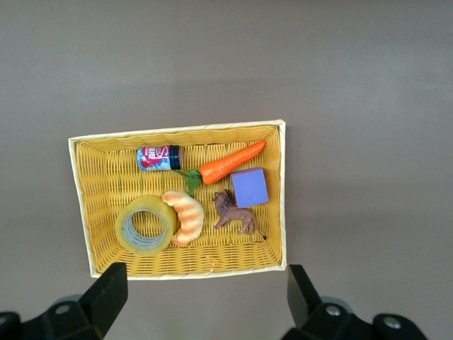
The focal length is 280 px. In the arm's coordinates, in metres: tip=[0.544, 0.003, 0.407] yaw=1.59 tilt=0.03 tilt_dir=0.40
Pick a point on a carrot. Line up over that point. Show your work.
Carrot: pixel (214, 170)
Going straight down, the gripper lands at: (218, 174)
Error right in the image ≈ -0.007 m
Error up in the image ≈ 0.008 m
Image right, in the arm's axes = (cos(yaw), sin(yaw)) = (cos(1.59), sin(1.59)) = (-0.019, 1.000)
Image up, in the arm's axes = (-sin(yaw), cos(yaw)) = (-1.000, -0.019)
Move = error right × image right + error up × image up = -0.007 × (-0.019, 1.000) + 0.008 × (-1.000, -0.019) = (-0.008, -0.007) m
New position = tip + move = (0.544, 0.003) + (-0.008, -0.007) = (0.536, -0.004) m
Distance to move = √((-0.008)² + (-0.007)²) = 0.011 m
Lined up to begin with (within 0.02 m)? 0.011 < 0.02, so yes
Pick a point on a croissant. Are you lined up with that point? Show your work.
Croissant: pixel (189, 209)
Going straight down, the gripper lands at: (218, 174)
Error right in the image ≈ -0.057 m
Error up in the image ≈ -0.068 m
Image right, in the arm's axes = (cos(yaw), sin(yaw)) = (cos(1.59), sin(1.59)) = (-0.019, 1.000)
Image up, in the arm's axes = (-sin(yaw), cos(yaw)) = (-1.000, -0.019)
Move = error right × image right + error up × image up = -0.057 × (-0.019, 1.000) + (-0.068) × (-1.000, -0.019) = (0.069, -0.056) m
New position = tip + move = (0.544, 0.003) + (0.069, -0.056) = (0.613, -0.053) m
Distance to move = √(0.069² + (-0.056)²) = 0.089 m
Lined up (within 0.02 m)? 0.089 ≥ 0.02, so no
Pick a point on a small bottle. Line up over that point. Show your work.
Small bottle: pixel (164, 157)
Going straight down, the gripper lands at: (218, 174)
Error right in the image ≈ -0.098 m
Error up in the image ≈ 0.035 m
Image right, in the arm's axes = (cos(yaw), sin(yaw)) = (cos(1.59), sin(1.59)) = (-0.019, 1.000)
Image up, in the arm's axes = (-sin(yaw), cos(yaw)) = (-1.000, -0.019)
Move = error right × image right + error up × image up = -0.098 × (-0.019, 1.000) + 0.035 × (-1.000, -0.019) = (-0.033, -0.099) m
New position = tip + move = (0.544, 0.003) + (-0.033, -0.099) = (0.511, -0.096) m
Distance to move = √((-0.033)² + (-0.099)²) = 0.104 m
Lined up to begin with (within 0.02 m)? 0.104 ≥ 0.02, so no
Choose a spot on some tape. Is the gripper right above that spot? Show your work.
Tape: pixel (142, 246)
Going straight down, the gripper lands at: (218, 174)
Error right in the image ≈ -0.152 m
Error up in the image ≈ -0.142 m
Image right, in the arm's axes = (cos(yaw), sin(yaw)) = (cos(1.59), sin(1.59)) = (-0.019, 1.000)
Image up, in the arm's axes = (-sin(yaw), cos(yaw)) = (-1.000, -0.019)
Move = error right × image right + error up × image up = -0.152 × (-0.019, 1.000) + (-0.142) × (-1.000, -0.019) = (0.145, -0.149) m
New position = tip + move = (0.544, 0.003) + (0.145, -0.149) = (0.689, -0.146) m
Distance to move = √(0.145² + (-0.149)²) = 0.208 m
Lined up (within 0.02 m)? 0.208 ≥ 0.02, so no
